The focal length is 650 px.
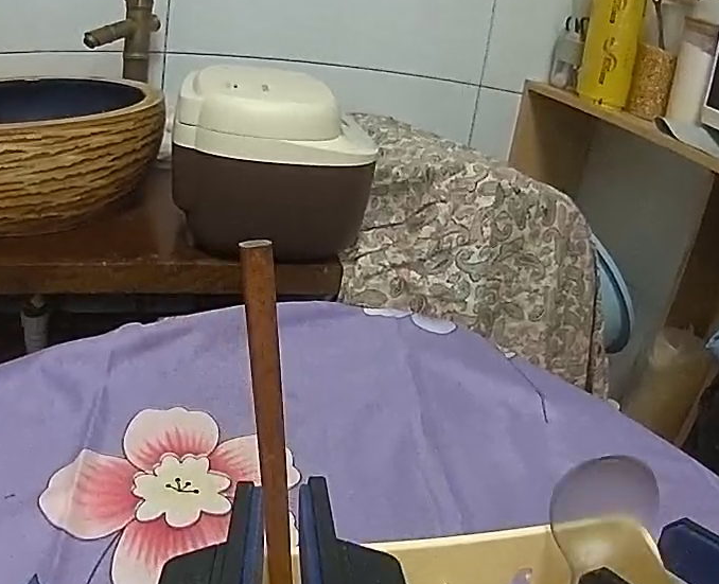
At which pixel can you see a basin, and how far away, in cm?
(29, 153), 61.8 cm

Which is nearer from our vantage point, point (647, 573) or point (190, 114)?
point (647, 573)

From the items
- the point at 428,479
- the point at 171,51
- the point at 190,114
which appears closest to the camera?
the point at 428,479

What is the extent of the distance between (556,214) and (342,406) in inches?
19.15

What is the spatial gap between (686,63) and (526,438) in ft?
2.655

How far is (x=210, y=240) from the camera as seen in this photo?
0.710 m

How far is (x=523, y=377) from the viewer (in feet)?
1.825

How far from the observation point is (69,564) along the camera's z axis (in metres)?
0.309

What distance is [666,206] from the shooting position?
1.117 m

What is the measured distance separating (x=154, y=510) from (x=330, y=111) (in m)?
0.464

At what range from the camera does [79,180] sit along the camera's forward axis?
2.218ft

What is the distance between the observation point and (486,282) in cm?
79.6

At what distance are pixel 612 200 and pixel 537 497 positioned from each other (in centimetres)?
99.0

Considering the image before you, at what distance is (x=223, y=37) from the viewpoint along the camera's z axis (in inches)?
40.52

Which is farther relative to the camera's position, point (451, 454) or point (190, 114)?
point (190, 114)

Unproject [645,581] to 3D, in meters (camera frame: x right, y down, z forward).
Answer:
(0.100, 0.095, 0.191)

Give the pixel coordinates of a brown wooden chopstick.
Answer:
[264, 407]

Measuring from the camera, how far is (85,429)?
0.406 metres

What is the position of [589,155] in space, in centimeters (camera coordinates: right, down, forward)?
(50.1, -29.8, 133.3)
